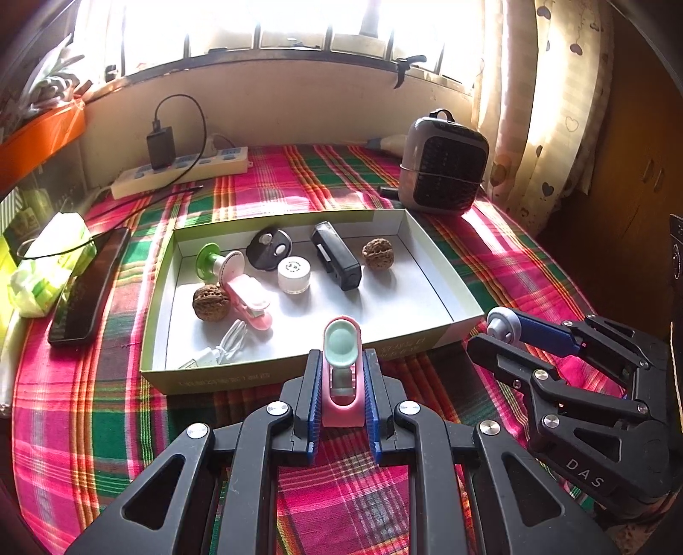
<question>After applying np.flipud to the image, which would appear lower, the charger near (161,147) or the white jar near (294,275)?
Options: the charger | the white jar</question>
<answer>the charger</answer>
<question>Suppose something hits the white jar near (294,275) on the side next to the grey fan heater near (444,169). Does the white jar near (294,275) move right or left in the image?
Options: left | right</question>
<answer>left</answer>
<question>Held at the same distance in front of a wrist camera, which would block less of the view, the white jar near (294,275) or the grey fan heater near (444,169)?
Options: the white jar | the grey fan heater</question>
<answer>the white jar</answer>
<question>Is the charger near (161,147) lost if only the left half of the frame is kept?
Options: no | yes</question>
<answer>no</answer>
<question>A mislabeled point sits on the grey fan heater near (444,169) although it was supposed to mark the charger near (161,147). Is the mistake an offset to the right or left?
Options: left | right</question>
<answer>right</answer>
<question>Which would leave less of the scene visible when the robot holds it up to its camera, the grey fan heater near (444,169) or the white jar near (294,275)?
Options: the white jar | the grey fan heater</question>
<answer>the grey fan heater</answer>
